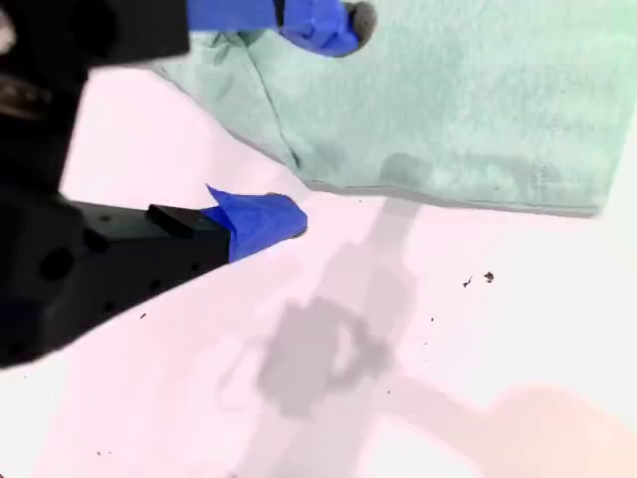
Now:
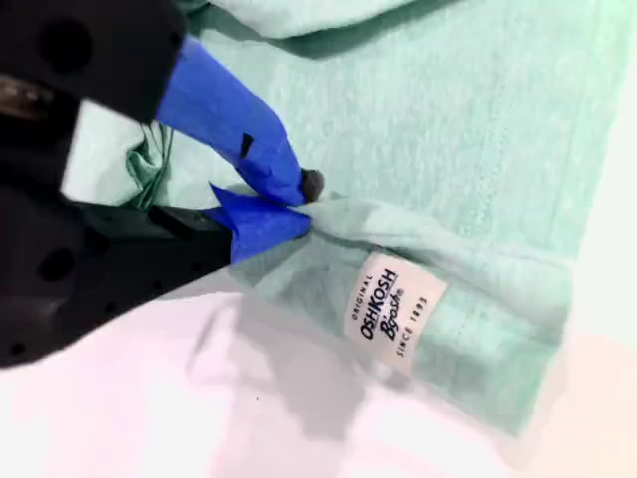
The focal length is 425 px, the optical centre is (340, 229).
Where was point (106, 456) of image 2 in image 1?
[161, 307]
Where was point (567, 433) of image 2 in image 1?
out of view
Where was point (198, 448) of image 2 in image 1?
[281, 274]
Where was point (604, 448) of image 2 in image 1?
out of view
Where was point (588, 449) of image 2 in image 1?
out of view
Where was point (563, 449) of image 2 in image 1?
out of view
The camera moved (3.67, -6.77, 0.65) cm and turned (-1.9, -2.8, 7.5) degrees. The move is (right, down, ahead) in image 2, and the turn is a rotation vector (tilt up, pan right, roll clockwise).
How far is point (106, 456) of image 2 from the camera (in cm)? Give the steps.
Match in image 1: (161, 307)
Lens distortion: too large to triangulate
Depth ~ 19.2 cm
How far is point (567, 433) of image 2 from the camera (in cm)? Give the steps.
Match in image 1: out of view, so can't triangulate
Depth ~ 8.1 cm
